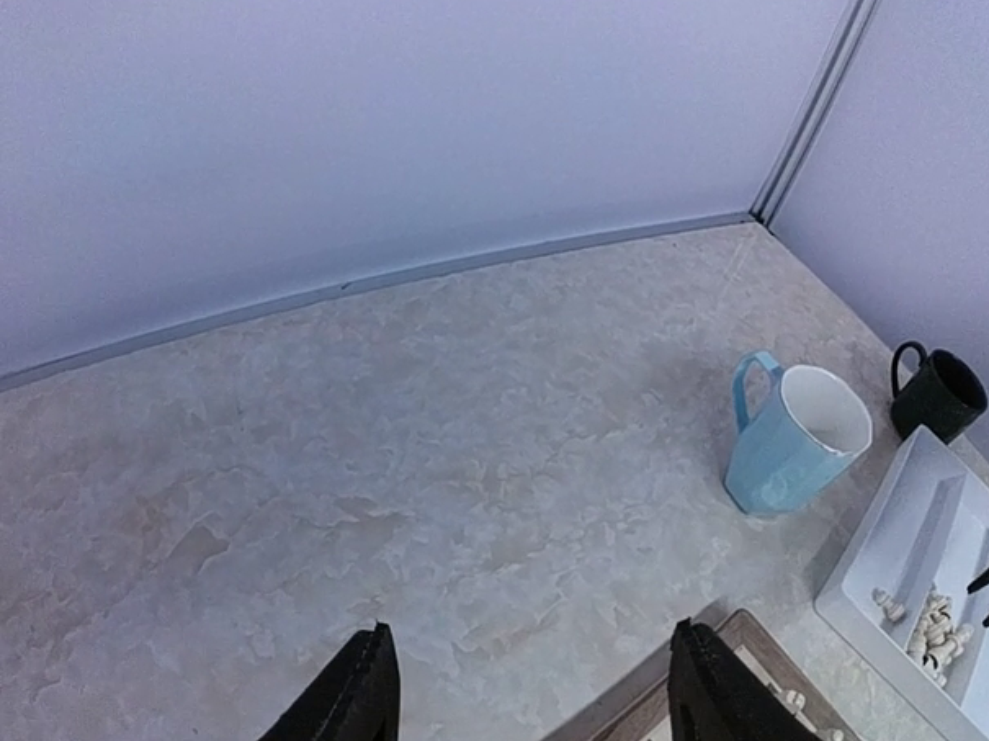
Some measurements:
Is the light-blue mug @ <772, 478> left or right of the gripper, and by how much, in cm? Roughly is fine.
right: 18 centimetres
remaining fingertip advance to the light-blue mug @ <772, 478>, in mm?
252 millimetres
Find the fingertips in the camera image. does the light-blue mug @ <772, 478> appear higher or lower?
higher
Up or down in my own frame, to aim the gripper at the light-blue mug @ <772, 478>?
down
